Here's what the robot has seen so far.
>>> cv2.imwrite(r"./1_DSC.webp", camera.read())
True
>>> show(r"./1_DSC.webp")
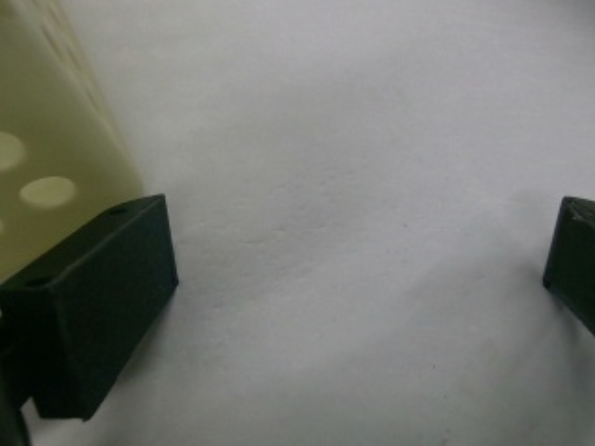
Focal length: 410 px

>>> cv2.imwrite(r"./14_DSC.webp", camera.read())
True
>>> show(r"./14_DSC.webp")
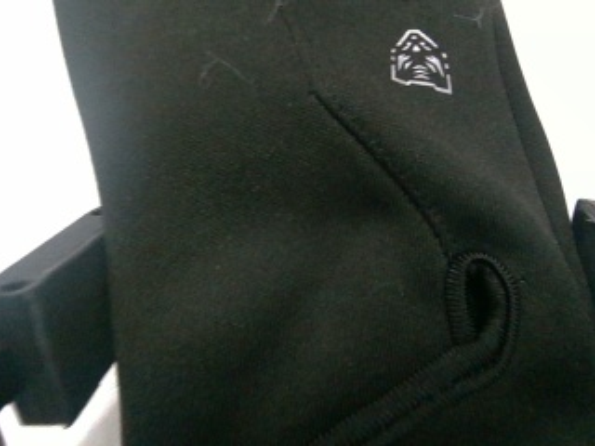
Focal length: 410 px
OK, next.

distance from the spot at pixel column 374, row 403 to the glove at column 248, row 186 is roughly 4.1 cm
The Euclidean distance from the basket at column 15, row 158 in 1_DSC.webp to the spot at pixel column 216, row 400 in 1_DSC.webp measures 6.2 cm.
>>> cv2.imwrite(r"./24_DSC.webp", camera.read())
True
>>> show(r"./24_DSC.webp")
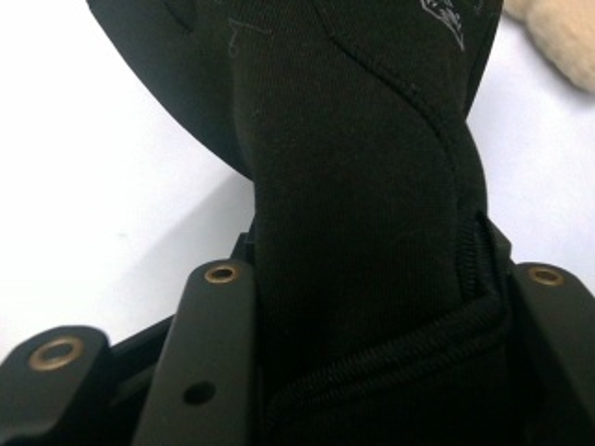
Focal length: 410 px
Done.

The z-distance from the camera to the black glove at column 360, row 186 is 7.1 cm.
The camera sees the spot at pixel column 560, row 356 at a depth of 5.5 cm.
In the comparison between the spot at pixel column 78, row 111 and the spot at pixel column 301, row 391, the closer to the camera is the spot at pixel column 301, row 391.
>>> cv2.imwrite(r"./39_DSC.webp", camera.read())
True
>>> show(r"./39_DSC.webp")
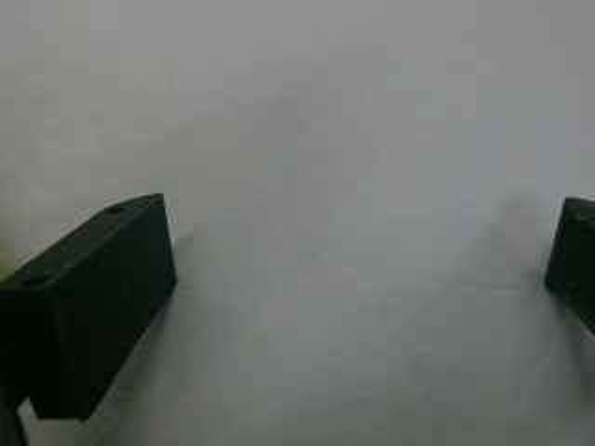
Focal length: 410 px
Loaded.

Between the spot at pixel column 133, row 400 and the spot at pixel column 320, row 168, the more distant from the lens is the spot at pixel column 320, row 168.
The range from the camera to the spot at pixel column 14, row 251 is 10.7 cm.
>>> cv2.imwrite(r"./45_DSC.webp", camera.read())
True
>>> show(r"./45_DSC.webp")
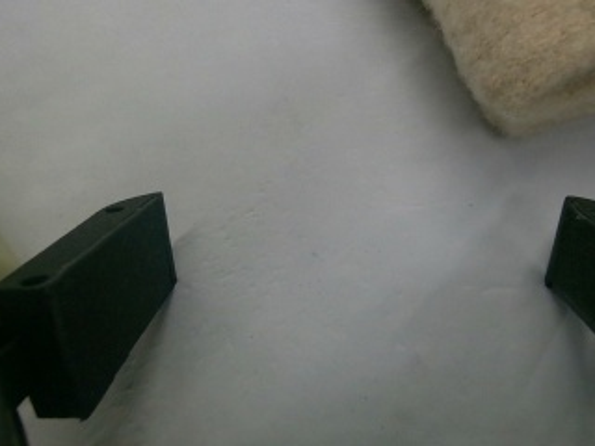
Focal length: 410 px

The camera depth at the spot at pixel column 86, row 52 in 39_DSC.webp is 13.4 cm.
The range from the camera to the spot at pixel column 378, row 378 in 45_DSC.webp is 8.8 cm.
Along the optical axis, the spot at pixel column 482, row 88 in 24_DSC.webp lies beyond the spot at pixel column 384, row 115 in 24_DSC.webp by 11.8 cm.
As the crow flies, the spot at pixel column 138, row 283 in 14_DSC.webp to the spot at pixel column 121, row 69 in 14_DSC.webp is 4.2 cm.
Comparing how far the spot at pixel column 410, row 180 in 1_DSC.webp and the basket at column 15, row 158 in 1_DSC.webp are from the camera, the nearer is the basket at column 15, row 158 in 1_DSC.webp.
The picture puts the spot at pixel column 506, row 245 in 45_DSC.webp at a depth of 9.8 cm.
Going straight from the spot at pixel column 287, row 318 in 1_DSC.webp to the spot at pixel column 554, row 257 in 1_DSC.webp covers 6.2 cm.
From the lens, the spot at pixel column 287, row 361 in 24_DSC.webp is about 7.5 cm away.
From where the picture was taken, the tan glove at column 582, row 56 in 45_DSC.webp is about 8.0 cm away.
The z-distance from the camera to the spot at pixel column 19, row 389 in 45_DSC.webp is 6.2 cm.
